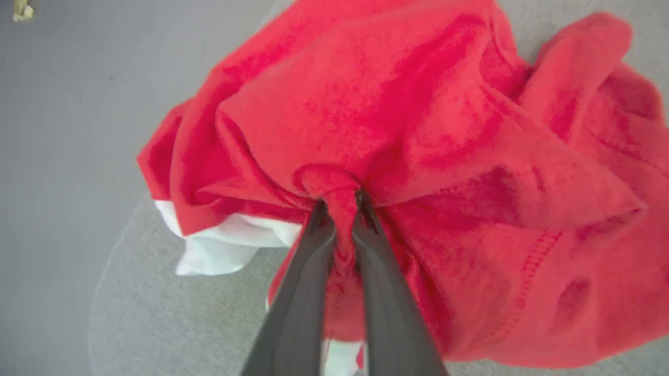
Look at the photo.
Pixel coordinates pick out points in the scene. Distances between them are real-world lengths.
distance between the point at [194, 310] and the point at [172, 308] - 1.6cm.
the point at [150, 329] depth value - 15.7cm.
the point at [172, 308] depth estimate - 15.5cm.
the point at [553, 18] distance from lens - 14.2cm.
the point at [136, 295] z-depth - 16.4cm.
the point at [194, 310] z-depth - 15.2cm.
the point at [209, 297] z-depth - 15.2cm.
